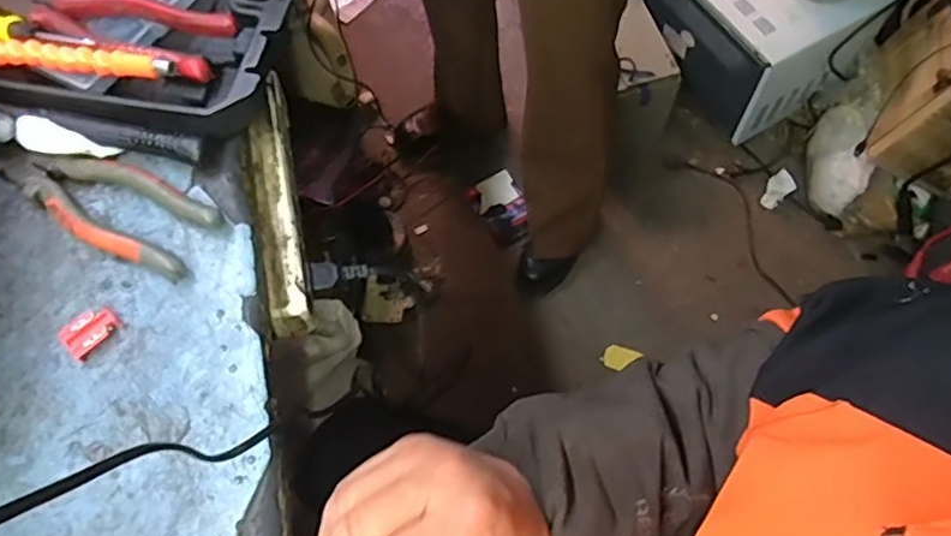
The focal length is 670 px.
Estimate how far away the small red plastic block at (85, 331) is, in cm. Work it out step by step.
Edges: (66, 352), (112, 310)
Physical span ≈ 3.8 cm
Span in the image = √((112 − 66)² + (352 − 310)²) = 62 px
Depth = focal length × physical span / span in the image = 670 × 3.8 / 62 = 41.1 cm
